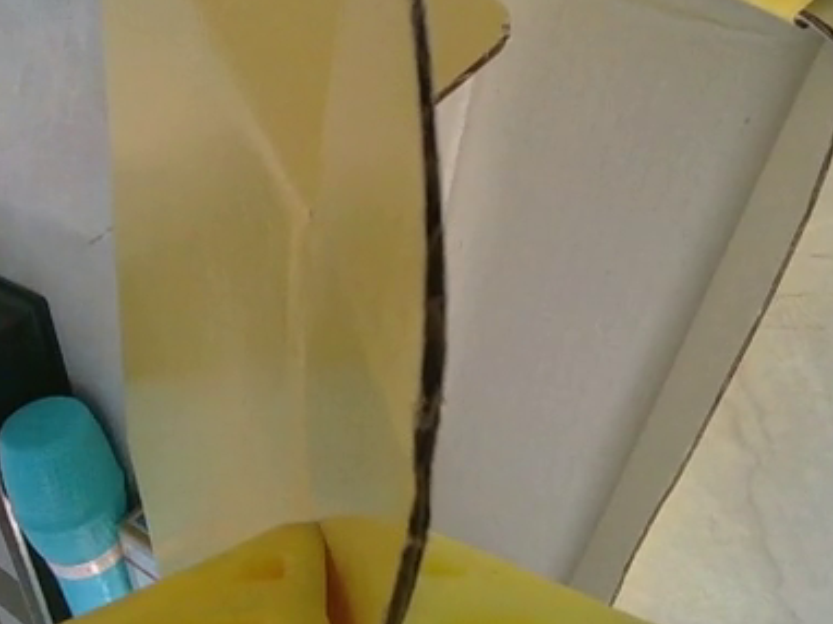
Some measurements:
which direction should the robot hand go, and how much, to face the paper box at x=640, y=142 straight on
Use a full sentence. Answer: To line the gripper up with the paper box at x=640, y=142, it should move 2.2 inches to the right and 0.7 inches up.
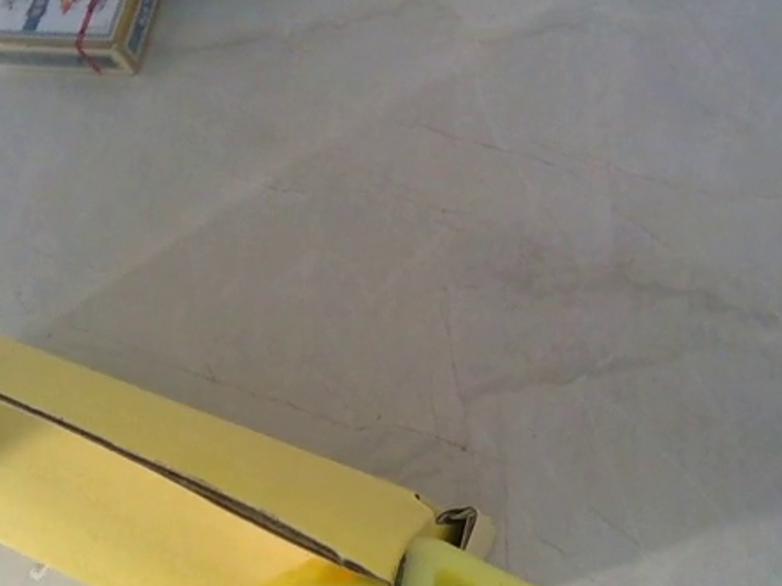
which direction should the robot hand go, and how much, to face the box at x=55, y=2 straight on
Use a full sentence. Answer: To line the gripper up with the box at x=55, y=2, it should move 5.9 inches to the left and 2.6 inches up.
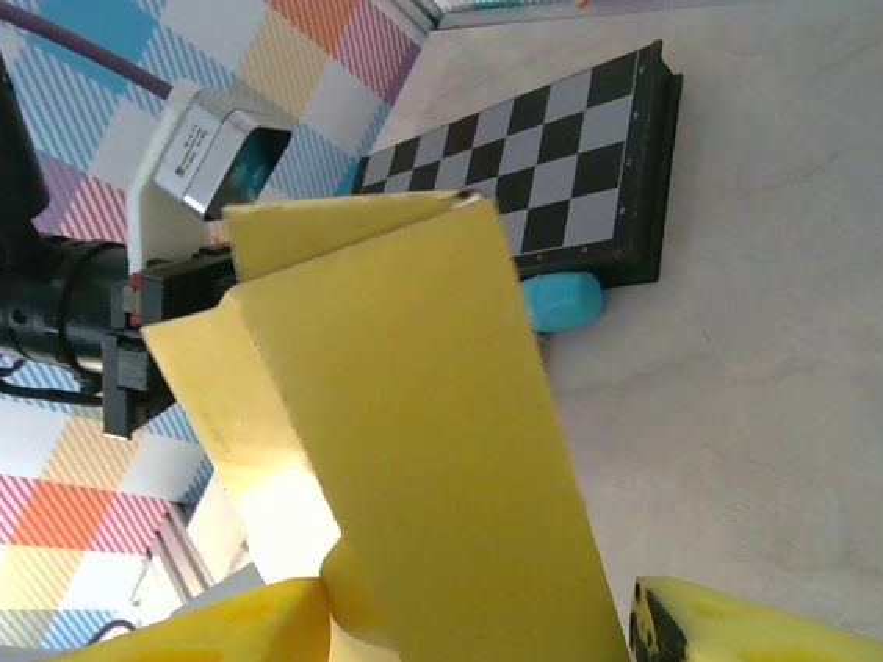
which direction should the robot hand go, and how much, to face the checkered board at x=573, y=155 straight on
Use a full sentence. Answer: To line the gripper up with the checkered board at x=573, y=155, it should move 3.1 inches to the right and 0.7 inches up.
